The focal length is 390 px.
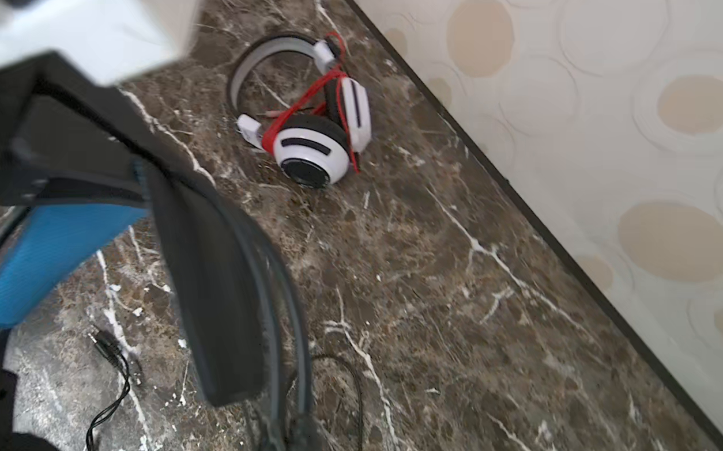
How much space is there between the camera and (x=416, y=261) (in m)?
0.539

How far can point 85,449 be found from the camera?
354 mm

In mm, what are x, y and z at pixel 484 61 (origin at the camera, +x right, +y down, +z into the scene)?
(169, -221, 594)

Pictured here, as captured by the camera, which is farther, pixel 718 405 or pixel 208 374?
pixel 718 405

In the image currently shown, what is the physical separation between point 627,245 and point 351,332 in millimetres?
375

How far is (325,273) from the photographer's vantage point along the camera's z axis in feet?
1.624

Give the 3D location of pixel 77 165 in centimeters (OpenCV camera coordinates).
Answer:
(-9.4, -1.9, 11.3)

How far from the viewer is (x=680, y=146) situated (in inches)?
18.94

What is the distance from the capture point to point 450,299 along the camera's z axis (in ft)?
1.747

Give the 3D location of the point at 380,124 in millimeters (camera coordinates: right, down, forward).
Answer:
(23, -144, 602)

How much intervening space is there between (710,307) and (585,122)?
0.806 ft

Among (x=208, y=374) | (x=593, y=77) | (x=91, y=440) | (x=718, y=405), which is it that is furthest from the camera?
(x=718, y=405)

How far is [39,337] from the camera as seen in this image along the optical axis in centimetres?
37.1

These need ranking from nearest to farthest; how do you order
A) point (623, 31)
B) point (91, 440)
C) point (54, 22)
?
point (54, 22), point (91, 440), point (623, 31)

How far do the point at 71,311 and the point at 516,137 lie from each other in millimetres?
628

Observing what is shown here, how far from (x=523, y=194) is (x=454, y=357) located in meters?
0.278

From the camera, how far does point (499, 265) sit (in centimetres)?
57.3

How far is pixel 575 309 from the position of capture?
0.580m

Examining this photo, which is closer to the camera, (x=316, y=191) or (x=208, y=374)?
(x=208, y=374)

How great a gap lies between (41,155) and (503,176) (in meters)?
0.626

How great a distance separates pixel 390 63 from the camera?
0.652 meters

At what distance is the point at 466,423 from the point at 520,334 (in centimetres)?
13.1
